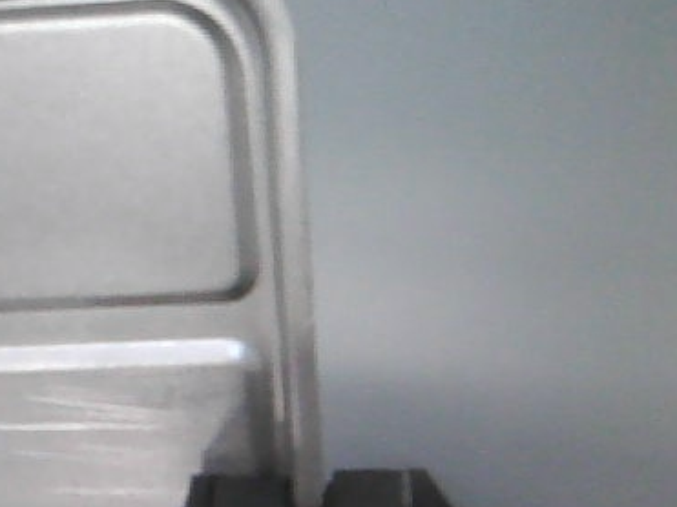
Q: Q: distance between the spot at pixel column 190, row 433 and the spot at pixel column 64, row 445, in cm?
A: Roughly 1.9 centimeters
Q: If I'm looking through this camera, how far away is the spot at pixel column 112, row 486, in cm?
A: Roughly 12.7 centimeters
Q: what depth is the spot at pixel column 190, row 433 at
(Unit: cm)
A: Roughly 12.5 centimeters
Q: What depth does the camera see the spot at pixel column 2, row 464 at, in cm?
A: Roughly 13.0 centimeters
